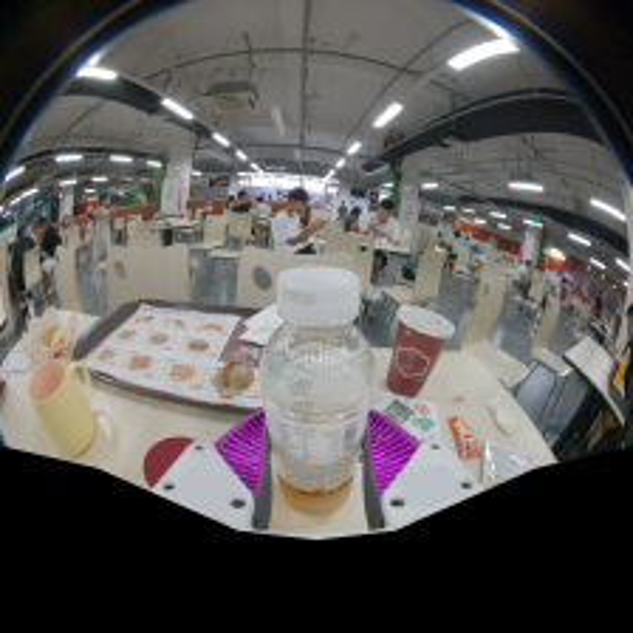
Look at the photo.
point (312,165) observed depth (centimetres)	676
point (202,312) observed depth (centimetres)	51
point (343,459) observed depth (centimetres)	11
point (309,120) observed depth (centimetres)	463
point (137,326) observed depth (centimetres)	42
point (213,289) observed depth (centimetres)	299
